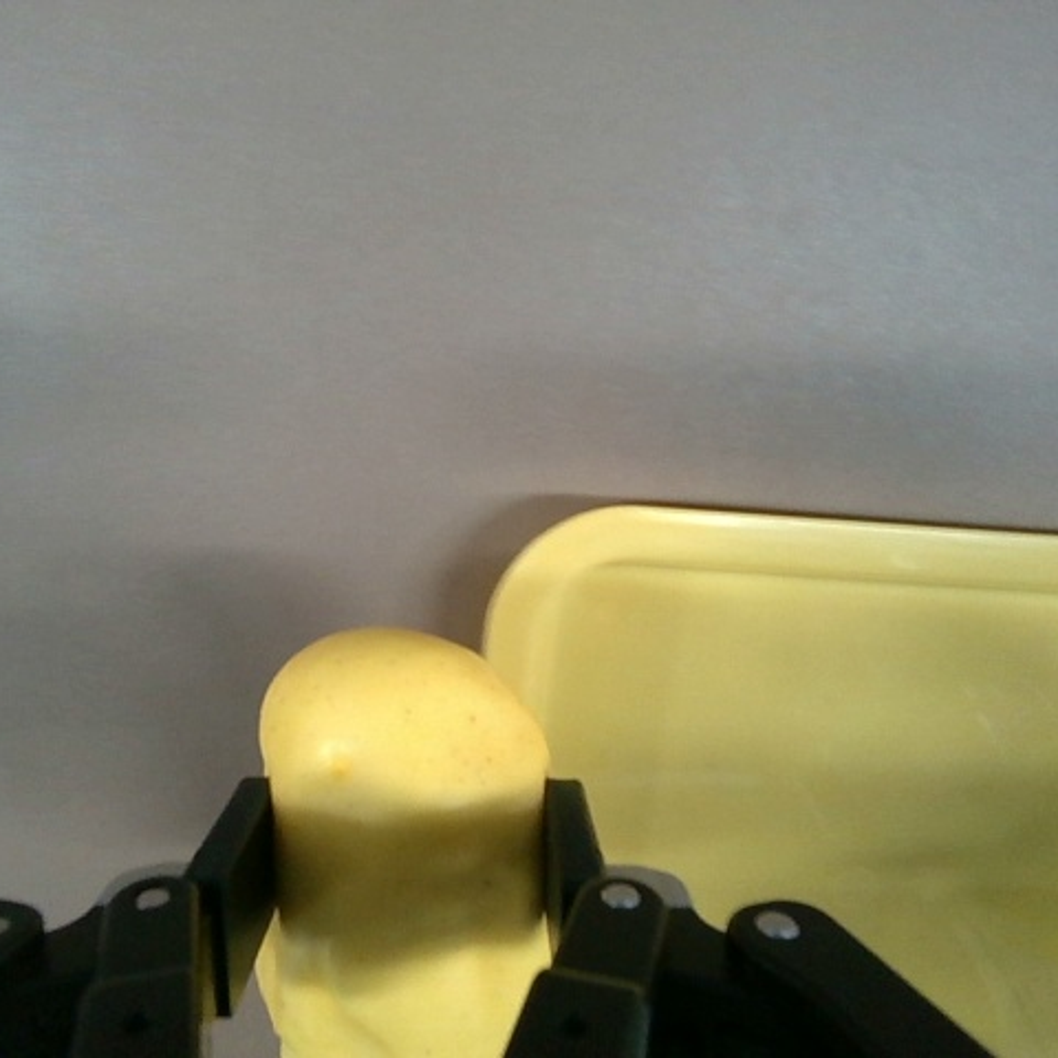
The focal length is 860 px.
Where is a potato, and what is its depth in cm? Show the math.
Pixel: (404, 805)
Opposite edges: (276, 843), (541, 843)
Size in the image = 541 - 276 = 265 px
True size ≈ 4.4 cm
Depth = focal length · true size / size in the image = 860 · 4.4 / 265 = 14.3 cm
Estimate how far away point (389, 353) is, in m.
0.233
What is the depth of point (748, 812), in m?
0.269
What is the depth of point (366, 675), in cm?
14.3
